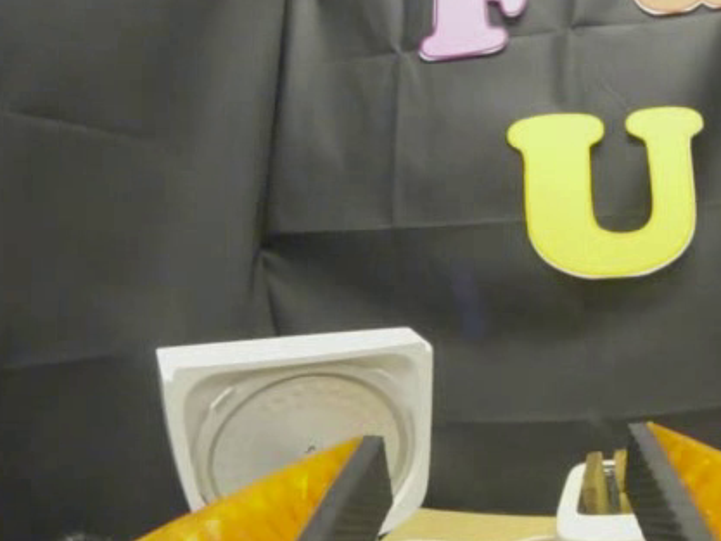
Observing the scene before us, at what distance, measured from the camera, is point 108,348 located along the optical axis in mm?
855

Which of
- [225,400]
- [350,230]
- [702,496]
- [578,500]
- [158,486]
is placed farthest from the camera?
[350,230]

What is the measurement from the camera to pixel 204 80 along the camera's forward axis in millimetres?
1047

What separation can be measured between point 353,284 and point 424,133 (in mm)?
359

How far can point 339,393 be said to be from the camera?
0.482m

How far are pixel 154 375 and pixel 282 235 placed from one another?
420mm

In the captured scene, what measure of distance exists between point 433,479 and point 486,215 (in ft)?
1.904

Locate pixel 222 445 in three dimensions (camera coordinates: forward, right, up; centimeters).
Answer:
(44.3, -12.4, -16.9)

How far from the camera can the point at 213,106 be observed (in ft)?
3.504

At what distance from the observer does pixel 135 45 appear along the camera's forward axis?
88.9 centimetres

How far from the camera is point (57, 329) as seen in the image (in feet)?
2.561

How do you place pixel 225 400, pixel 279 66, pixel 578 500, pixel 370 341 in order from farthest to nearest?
pixel 279 66
pixel 578 500
pixel 370 341
pixel 225 400

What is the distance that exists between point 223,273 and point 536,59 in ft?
2.579

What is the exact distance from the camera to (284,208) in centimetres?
114.8

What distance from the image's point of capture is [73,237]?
0.812m

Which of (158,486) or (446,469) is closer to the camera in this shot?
(158,486)

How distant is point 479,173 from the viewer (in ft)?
3.220

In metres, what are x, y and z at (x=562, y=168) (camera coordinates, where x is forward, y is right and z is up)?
(0.911, 0.356, 0.203)

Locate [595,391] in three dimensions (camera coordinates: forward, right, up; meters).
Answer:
(0.878, 0.393, -0.251)

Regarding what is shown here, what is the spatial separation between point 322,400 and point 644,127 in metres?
0.773

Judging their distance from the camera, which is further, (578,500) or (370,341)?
(578,500)

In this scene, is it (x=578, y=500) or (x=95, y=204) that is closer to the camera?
(x=578, y=500)

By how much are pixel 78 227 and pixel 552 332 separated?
0.821 meters
